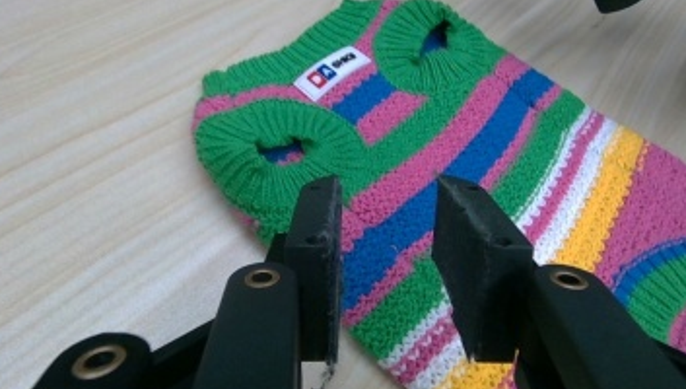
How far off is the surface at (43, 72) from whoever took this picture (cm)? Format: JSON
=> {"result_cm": 18.9}
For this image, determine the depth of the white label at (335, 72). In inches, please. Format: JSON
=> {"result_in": 7.6}
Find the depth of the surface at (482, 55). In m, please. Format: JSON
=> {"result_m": 0.209}
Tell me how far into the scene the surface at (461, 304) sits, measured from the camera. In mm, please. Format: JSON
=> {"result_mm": 86}
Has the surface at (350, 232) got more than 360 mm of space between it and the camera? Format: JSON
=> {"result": false}
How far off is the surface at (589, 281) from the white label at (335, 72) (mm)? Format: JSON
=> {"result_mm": 149}
